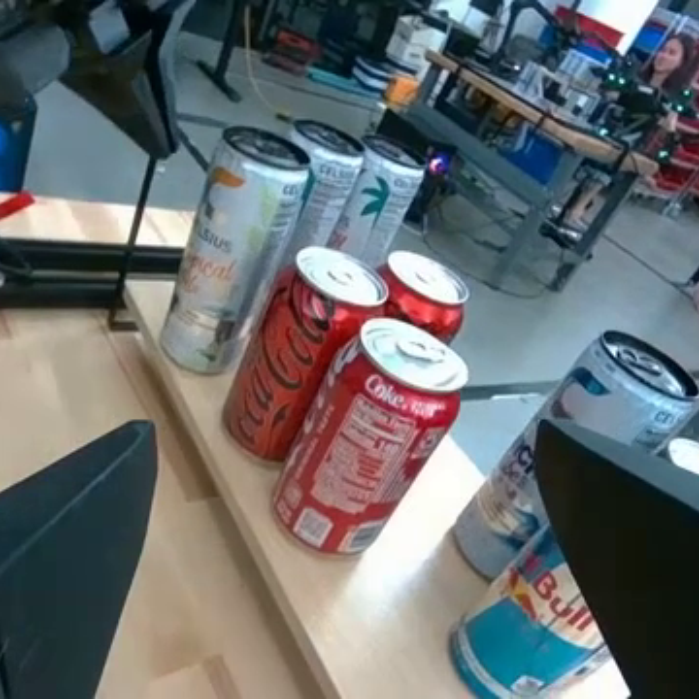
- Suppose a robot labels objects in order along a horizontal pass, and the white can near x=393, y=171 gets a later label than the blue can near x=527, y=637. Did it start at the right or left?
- right
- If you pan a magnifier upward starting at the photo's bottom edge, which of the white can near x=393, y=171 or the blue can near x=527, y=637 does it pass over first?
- the blue can
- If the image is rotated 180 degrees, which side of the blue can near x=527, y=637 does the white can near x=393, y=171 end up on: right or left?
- right
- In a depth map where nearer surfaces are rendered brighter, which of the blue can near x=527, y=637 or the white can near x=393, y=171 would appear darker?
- the white can
